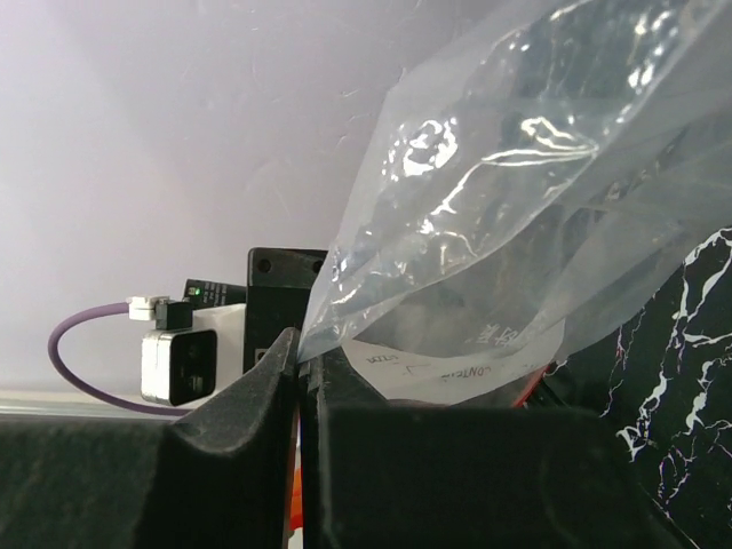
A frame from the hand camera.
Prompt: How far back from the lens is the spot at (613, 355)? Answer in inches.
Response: about 18.0 in

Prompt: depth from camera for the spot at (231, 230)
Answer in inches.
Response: about 28.3 in

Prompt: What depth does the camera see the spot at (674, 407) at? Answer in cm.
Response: about 39.2 cm

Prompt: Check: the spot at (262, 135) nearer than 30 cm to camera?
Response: no

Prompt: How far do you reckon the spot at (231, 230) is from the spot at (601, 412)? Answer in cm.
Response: about 51.9 cm

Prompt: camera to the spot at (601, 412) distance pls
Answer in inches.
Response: about 18.3 in

